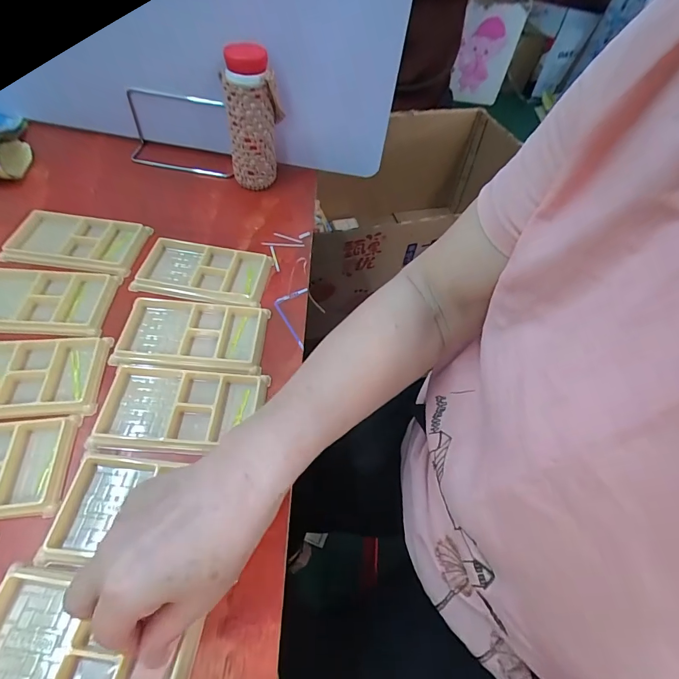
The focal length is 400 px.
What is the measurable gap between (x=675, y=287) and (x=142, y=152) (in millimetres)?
629

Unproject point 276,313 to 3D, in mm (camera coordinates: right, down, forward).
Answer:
(-68, -28, 427)

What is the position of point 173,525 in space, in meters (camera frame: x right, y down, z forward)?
(-0.090, 0.100, 0.213)

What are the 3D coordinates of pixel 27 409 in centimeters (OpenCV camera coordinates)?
(-25.8, 5.8, 32.8)

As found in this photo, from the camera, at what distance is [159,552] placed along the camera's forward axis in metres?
0.205

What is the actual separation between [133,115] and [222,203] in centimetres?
21.3

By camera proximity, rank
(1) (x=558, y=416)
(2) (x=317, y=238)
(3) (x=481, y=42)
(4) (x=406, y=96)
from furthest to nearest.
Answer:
(3) (x=481, y=42), (4) (x=406, y=96), (2) (x=317, y=238), (1) (x=558, y=416)

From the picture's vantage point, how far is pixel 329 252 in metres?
0.702

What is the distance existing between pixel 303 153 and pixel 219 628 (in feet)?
1.755

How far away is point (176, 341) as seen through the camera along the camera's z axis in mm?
393

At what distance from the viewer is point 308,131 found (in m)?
0.492

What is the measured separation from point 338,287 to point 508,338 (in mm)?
546

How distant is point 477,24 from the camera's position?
1.321 m

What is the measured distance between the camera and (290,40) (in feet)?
1.067

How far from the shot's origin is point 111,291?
1.398 ft

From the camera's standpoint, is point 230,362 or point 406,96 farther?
point 406,96

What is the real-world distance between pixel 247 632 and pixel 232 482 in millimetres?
121

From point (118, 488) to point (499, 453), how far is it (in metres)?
0.283

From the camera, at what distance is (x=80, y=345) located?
372 millimetres

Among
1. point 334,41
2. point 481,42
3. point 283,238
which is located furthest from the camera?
point 481,42

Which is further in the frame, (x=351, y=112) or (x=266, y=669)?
(x=351, y=112)

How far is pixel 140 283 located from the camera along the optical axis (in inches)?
16.54

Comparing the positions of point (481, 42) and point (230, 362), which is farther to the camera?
point (481, 42)
